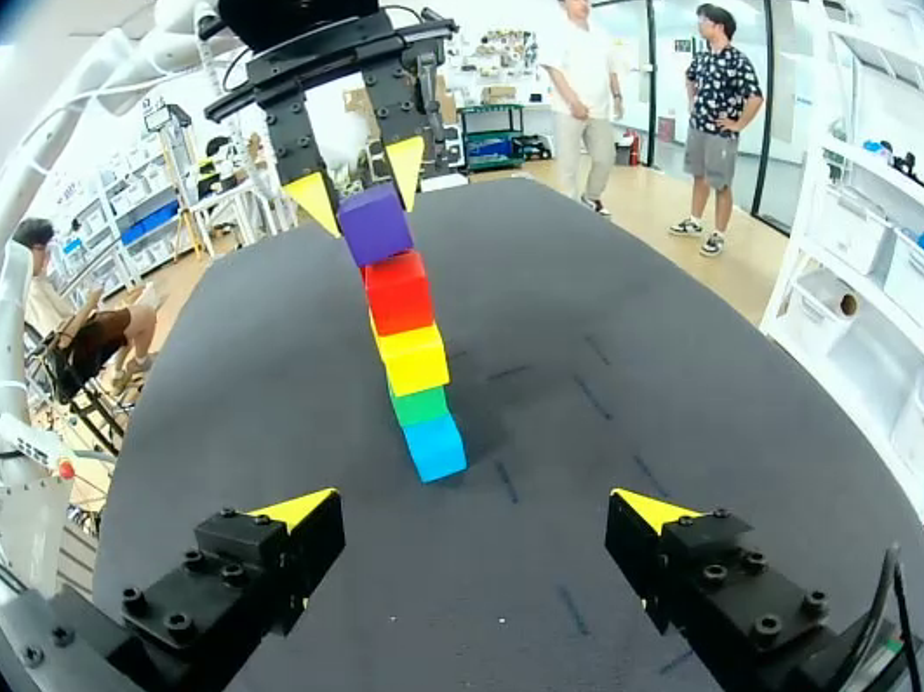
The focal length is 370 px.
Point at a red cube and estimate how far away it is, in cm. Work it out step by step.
Position in the image: (397, 287)
Opposite edges: (369, 300), (429, 285)
Apparent size = sqrt((429 - 369)**2 + (300 - 285)**2) = 62 px
Actual size ~ 3.0 cm
Depth = focal length * actual size / apparent size = 370 * 3.0 / 62 = 17.9 cm
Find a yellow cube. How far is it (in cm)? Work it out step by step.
Position in the image: (413, 353)
Opposite edges: (385, 364), (444, 349)
Apparent size = sqrt((444 - 385)**2 + (364 - 349)**2) = 61 px
Actual size ~ 3.0 cm
Depth = focal length * actual size / apparent size = 370 * 3.0 / 61 = 18.2 cm
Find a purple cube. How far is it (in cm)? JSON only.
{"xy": [369, 218], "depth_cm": 15.5}
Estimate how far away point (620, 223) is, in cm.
225.4
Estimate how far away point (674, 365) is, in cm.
27.1
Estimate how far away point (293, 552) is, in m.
0.07
